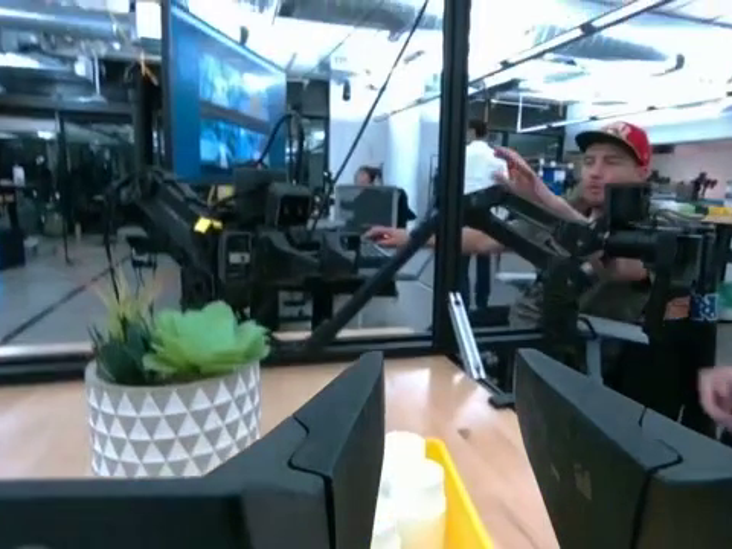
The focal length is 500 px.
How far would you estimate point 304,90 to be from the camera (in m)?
4.687

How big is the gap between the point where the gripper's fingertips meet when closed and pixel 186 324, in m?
0.339

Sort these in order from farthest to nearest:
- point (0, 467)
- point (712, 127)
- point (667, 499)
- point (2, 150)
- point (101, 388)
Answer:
point (2, 150) > point (712, 127) > point (0, 467) > point (101, 388) > point (667, 499)

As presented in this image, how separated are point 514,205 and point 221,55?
102.5 cm

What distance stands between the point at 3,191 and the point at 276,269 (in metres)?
5.348

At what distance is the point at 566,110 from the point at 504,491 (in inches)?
192.47

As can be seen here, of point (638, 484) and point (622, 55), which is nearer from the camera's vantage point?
point (638, 484)

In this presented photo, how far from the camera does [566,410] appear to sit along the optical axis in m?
0.077

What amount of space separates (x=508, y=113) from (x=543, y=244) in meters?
4.170

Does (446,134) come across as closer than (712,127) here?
Yes

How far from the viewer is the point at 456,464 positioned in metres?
0.492

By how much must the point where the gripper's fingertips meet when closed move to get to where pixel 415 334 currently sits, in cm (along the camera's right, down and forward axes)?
(7.0, 8.5, 75.4)

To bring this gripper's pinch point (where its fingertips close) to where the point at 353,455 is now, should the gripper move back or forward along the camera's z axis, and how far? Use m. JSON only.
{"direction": "back", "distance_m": 0.037}

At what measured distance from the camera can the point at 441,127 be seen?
2.506 feet

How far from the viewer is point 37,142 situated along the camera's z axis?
15.872 feet

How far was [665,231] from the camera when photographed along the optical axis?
0.730 m

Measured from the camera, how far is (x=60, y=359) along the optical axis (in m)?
0.729

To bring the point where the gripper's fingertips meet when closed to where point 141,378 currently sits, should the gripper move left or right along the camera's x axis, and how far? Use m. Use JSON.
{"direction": "left", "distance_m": 0.181}

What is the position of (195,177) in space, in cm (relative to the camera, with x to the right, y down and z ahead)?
(-44.8, -25.7, 134.4)

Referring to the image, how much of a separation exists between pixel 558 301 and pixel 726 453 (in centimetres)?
88.1

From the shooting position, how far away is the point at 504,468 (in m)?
0.482

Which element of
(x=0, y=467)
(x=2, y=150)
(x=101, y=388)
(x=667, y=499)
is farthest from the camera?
(x=2, y=150)

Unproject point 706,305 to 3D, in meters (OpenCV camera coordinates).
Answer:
(0.986, 0.090, 1.351)

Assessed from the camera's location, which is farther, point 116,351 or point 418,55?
point 418,55

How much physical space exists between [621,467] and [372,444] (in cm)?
4.1

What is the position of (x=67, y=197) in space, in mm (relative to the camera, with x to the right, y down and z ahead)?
(-2894, -750, 4997)

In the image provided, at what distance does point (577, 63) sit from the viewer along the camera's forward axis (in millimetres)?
4523
